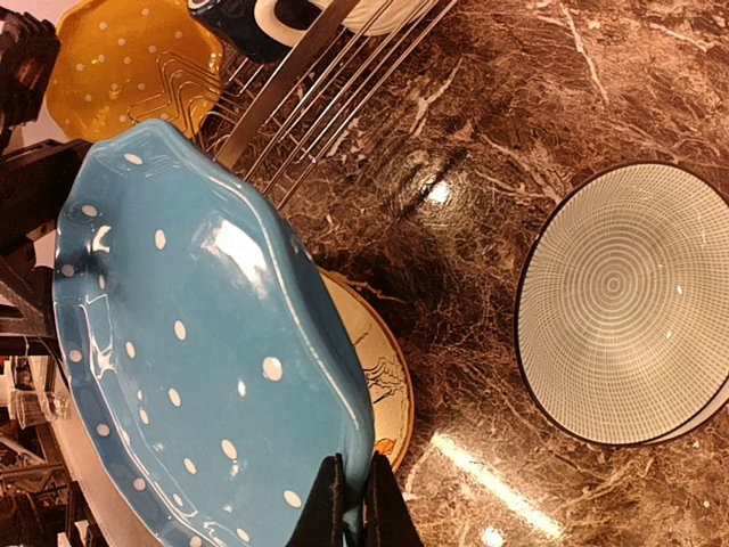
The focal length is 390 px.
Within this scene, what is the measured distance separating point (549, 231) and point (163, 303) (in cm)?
14.0

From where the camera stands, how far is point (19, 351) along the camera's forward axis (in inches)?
22.91

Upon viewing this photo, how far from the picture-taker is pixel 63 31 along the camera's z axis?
0.25 m

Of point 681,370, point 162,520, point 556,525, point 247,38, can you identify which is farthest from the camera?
point 247,38

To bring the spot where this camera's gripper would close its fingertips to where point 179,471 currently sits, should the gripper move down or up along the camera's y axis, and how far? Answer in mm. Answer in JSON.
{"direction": "down", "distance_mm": 37}

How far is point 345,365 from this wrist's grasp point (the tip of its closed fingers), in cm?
3.6

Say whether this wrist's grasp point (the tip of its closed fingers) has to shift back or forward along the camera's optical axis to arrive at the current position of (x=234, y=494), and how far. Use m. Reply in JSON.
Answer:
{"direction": "forward", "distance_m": 0.034}

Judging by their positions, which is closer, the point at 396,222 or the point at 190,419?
the point at 190,419

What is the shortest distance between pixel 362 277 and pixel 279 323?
17.8 cm

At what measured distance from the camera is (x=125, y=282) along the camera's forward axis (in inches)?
5.79

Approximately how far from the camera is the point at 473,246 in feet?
0.77

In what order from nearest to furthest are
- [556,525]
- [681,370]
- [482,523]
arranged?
1. [681,370]
2. [556,525]
3. [482,523]

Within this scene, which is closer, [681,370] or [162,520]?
[681,370]

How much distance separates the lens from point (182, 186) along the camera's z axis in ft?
0.36

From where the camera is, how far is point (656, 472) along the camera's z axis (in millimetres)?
157

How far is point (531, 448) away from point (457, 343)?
0.266ft

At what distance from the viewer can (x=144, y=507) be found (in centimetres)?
15.9

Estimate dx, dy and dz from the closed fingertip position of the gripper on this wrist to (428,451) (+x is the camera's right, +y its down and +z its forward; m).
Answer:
(0.049, 0.065, 0.143)

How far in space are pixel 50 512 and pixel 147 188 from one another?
3.02 metres

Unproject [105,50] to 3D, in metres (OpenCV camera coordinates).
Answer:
(-0.249, -0.224, 0.292)

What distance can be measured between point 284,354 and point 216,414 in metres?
0.05

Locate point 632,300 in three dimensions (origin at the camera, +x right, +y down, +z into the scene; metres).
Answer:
(0.133, 0.012, 0.154)

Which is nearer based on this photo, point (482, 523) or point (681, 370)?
point (681, 370)

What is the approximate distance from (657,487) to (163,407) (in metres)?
0.27

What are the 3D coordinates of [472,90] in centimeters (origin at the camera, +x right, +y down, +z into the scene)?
(8.1, -12.5, 23.9)

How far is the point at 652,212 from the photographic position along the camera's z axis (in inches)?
5.15

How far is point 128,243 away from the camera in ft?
0.46
